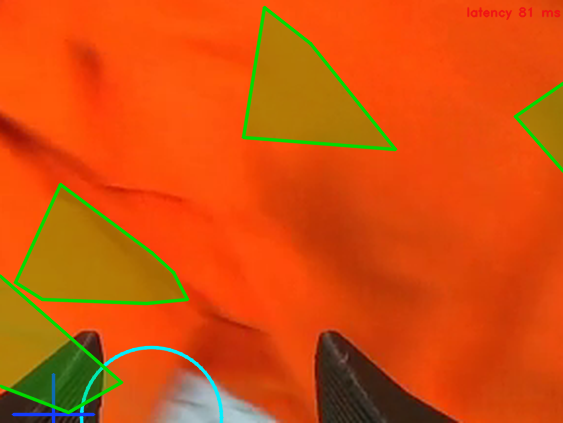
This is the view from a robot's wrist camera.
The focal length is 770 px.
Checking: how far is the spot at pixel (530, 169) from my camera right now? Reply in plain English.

By my estimate, the spot at pixel (530, 169) is 21.1 centimeters from the camera.

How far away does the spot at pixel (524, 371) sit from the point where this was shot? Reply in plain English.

The z-distance from the camera to the spot at pixel (524, 371) is 21.1 centimeters.

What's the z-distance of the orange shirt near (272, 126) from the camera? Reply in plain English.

The depth of the orange shirt near (272, 126) is 23.5 centimeters.

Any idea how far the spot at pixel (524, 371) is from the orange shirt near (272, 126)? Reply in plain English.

The distance of the spot at pixel (524, 371) from the orange shirt near (272, 126) is about 10.0 centimeters.

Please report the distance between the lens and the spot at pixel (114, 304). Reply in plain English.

The distance from the camera to the spot at pixel (114, 304) is 24.3 centimeters.

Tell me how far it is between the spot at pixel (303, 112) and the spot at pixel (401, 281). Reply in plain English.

The segment joining the spot at pixel (303, 112) and the spot at pixel (401, 281) has a length of 5.8 centimeters.

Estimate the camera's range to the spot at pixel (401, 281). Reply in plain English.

The spot at pixel (401, 281) has a depth from the camera of 22.5 centimeters.

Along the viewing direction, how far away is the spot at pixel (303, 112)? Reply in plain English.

The distance from the camera to the spot at pixel (303, 112) is 23.3 centimeters.

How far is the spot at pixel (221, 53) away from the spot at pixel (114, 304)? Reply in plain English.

The spot at pixel (221, 53) and the spot at pixel (114, 304) are 8.6 centimeters apart.

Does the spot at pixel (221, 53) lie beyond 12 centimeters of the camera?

Yes.

